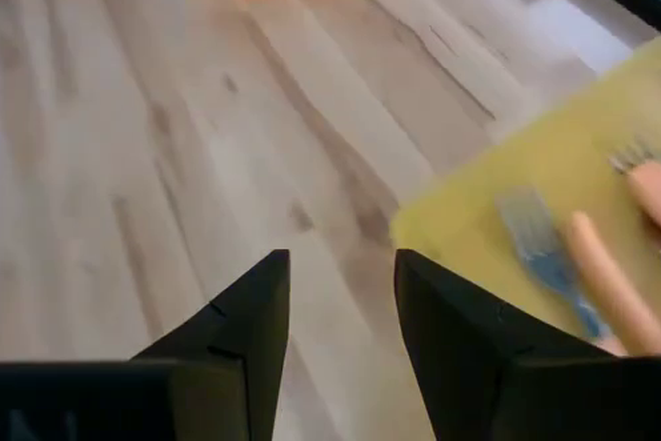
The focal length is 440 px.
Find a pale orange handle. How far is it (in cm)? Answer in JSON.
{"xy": [635, 321], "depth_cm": 21.3}
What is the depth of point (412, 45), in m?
0.339
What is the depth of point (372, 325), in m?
0.258
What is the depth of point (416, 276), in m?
0.090
